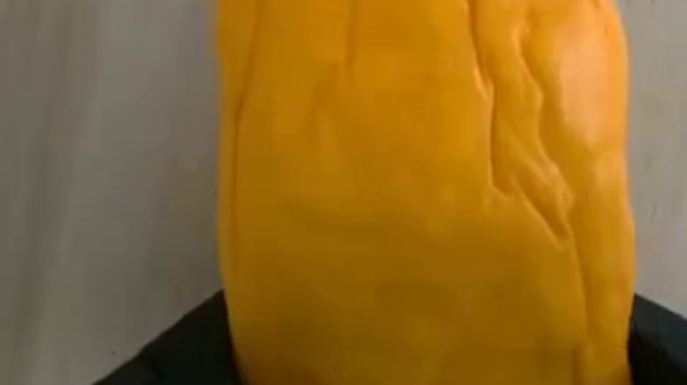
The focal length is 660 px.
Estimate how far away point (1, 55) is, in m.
0.104
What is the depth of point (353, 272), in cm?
6.8
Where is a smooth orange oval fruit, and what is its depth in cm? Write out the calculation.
Position in the image: (426, 234)
Opposite edges: (221, 194), (627, 194)
Size in pixels = 627 − 221 = 406 px
Real size ≈ 4.4 cm
Distance = focal length × real size / size in pixels = 660 × 4.4 / 406 = 7.2 cm
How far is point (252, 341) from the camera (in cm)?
7.2
